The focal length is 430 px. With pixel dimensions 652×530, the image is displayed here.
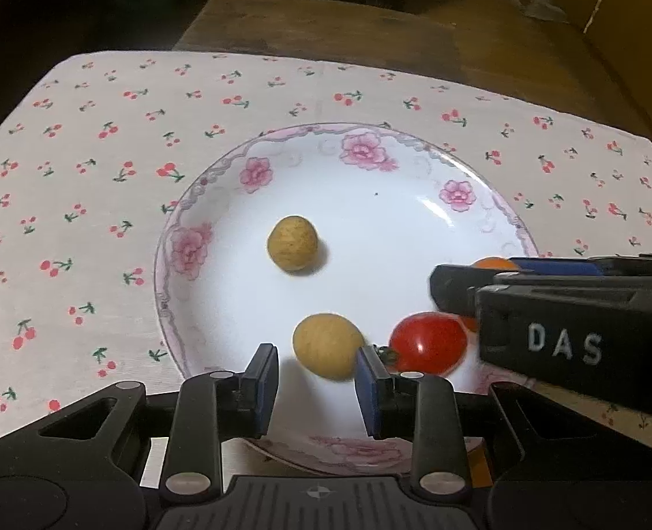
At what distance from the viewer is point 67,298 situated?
195mm

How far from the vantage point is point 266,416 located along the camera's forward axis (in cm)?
11.4

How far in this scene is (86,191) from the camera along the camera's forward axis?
0.233 meters

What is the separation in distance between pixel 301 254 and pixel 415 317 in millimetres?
61

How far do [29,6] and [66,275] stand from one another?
0.362 metres

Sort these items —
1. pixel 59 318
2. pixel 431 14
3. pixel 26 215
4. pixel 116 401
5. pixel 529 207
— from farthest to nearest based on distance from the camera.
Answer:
pixel 431 14 > pixel 529 207 > pixel 26 215 > pixel 59 318 > pixel 116 401

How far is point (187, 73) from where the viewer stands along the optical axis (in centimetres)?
30.0

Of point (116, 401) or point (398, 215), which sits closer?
point (116, 401)

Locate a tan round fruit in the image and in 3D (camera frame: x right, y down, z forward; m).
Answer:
(293, 242), at (-0.015, -0.011, 0.200)

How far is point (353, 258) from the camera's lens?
22.4 cm

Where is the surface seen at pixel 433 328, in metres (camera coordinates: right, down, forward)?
(0.045, 0.027, 0.178)

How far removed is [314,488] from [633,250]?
306mm

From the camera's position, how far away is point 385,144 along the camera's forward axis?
0.240m

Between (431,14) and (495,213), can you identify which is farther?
(431,14)

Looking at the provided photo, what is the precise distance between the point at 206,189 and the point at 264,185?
1.40 inches

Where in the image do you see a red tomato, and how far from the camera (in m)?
(428, 343), 0.175 m

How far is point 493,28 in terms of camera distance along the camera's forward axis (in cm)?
98.4

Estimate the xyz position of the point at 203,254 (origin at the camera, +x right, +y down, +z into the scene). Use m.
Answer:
(-0.059, -0.005, 0.202)

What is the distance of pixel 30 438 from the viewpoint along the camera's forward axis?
63 millimetres

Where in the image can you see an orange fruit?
[478, 464]
